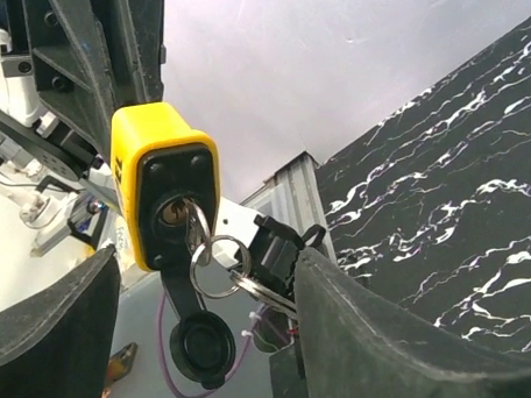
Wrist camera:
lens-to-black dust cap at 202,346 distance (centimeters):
17
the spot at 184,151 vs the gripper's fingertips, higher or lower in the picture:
higher
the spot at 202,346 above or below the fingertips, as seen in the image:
below
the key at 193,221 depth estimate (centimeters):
16
